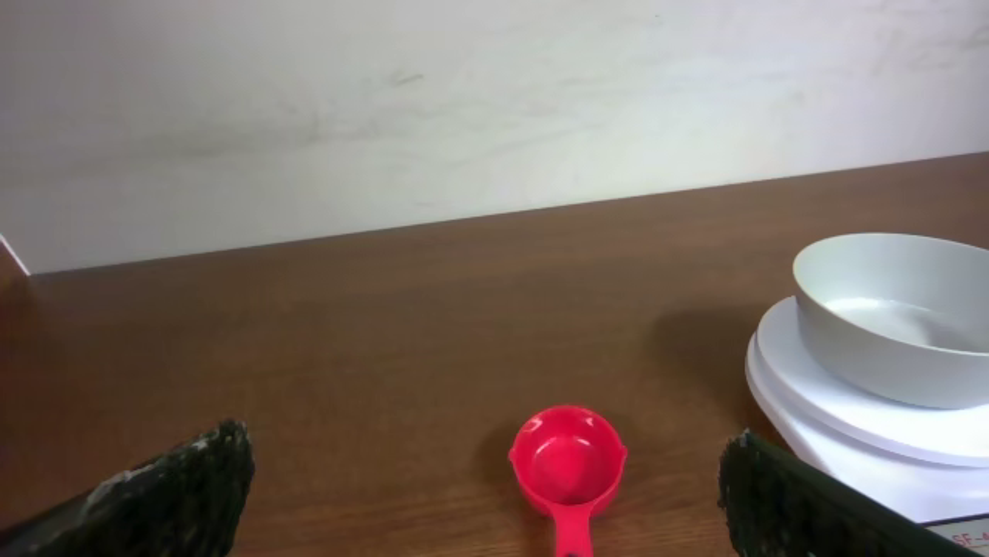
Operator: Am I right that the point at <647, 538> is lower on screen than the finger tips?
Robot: yes
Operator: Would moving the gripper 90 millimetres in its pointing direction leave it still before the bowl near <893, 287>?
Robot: yes
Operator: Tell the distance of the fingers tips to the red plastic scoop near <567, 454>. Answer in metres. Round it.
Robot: 0.21 metres
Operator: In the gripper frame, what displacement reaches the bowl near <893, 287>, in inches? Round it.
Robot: right: 10 inches, down: 3 inches, forward: 8 inches
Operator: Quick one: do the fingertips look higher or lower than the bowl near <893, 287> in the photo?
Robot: lower
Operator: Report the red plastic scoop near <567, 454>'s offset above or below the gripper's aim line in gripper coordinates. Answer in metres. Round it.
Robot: down: 0.14 metres
